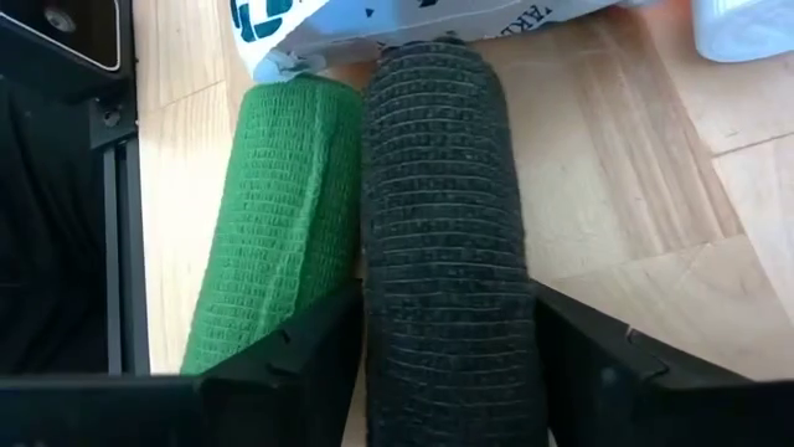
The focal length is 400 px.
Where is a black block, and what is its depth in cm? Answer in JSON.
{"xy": [441, 324], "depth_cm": 8.0}
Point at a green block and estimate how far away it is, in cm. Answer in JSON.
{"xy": [279, 211], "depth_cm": 9.4}
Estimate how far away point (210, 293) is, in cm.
9.4
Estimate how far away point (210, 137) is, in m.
0.14
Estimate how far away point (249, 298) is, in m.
0.09
